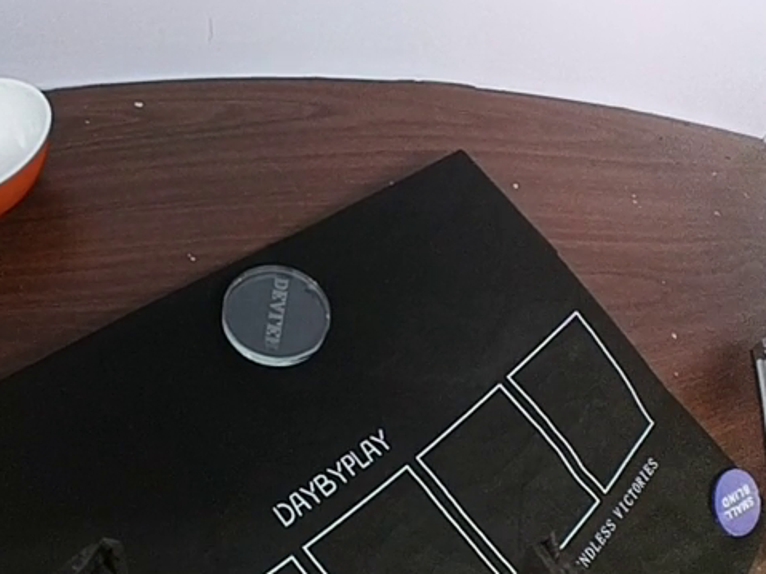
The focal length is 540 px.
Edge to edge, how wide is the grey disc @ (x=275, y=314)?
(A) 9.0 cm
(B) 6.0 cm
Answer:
(B)
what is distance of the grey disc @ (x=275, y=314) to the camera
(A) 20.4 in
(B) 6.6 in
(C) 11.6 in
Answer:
(C)
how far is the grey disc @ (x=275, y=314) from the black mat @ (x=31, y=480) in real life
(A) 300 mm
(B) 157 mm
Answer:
(B)
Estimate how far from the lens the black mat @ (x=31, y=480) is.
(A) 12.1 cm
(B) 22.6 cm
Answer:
(B)
